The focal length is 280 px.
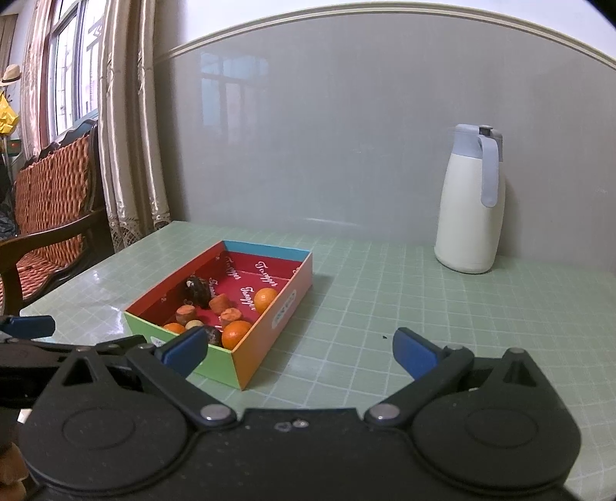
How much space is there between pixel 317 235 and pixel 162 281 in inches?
14.75

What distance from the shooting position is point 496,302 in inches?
14.80

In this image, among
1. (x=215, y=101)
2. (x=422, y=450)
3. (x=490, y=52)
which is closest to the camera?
(x=422, y=450)

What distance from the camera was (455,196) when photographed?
1.402 feet

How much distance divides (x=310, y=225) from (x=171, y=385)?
636 mm

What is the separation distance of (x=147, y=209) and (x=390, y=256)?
0.710m

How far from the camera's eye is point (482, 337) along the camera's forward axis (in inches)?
12.28

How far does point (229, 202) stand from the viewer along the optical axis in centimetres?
75.7

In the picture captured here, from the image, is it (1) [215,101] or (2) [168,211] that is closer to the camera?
(1) [215,101]

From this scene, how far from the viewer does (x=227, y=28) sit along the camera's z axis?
543 millimetres

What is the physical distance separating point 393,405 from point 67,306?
0.552 metres

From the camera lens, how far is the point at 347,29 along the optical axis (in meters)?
0.460

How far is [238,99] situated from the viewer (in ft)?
2.048

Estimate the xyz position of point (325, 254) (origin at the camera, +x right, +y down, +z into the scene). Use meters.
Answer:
(0.049, -0.017, 0.557)

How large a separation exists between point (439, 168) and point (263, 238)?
41.4 cm

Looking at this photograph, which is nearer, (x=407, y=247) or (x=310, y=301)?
(x=310, y=301)

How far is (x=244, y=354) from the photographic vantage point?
0.263 metres

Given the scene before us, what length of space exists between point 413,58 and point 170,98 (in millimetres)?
671

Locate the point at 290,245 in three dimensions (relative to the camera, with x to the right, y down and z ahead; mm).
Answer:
(-22, -37, 603)

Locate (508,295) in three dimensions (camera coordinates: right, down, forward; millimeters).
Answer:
(346, 54, 385)

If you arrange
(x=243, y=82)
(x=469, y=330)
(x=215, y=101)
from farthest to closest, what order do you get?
1. (x=215, y=101)
2. (x=243, y=82)
3. (x=469, y=330)

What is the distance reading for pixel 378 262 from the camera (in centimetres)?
51.7
